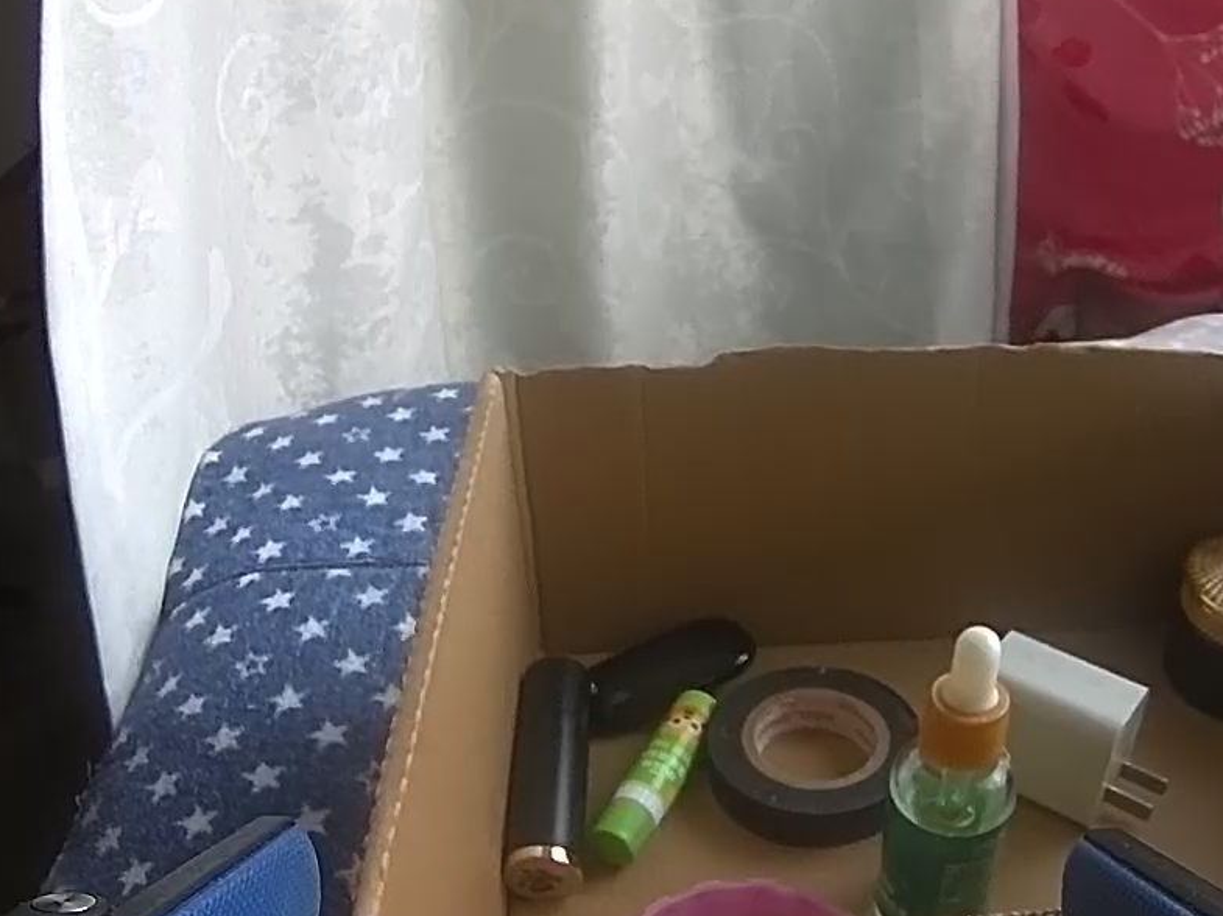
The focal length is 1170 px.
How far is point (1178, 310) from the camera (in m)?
1.367
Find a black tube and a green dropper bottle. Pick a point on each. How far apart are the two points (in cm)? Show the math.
Black tube: pixel (552, 775), depth: about 33.0 cm
Green dropper bottle: pixel (949, 798), depth: about 27.0 cm
Difference across the image: about 10.1 cm
Depth difference = 33.0 - 27.0 = 6.0 cm
Total distance = sqrt(difference across the image^2 + depth difference^2) = sqrt(10.1^2 + 6.0^2) = 11.7 cm
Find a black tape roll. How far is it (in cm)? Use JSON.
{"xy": [814, 751], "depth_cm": 35.6}
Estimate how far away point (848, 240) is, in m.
1.172
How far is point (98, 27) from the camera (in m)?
0.368
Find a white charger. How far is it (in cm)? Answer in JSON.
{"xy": [1078, 728], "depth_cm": 31.6}
